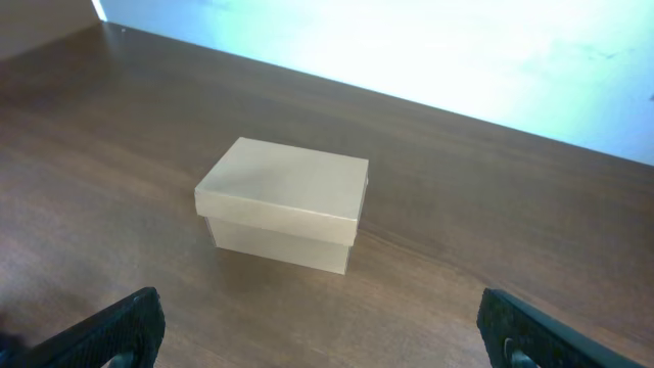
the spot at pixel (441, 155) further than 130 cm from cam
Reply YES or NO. NO.
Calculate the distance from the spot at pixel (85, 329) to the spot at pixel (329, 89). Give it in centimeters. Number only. 78.5
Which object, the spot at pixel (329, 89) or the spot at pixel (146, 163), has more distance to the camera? spot at pixel (329, 89)
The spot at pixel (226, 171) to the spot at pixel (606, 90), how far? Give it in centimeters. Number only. 69.9
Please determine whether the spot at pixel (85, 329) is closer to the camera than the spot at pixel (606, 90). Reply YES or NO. YES.
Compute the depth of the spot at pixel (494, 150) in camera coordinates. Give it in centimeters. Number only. 67.2
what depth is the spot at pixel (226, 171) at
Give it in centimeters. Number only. 42.7
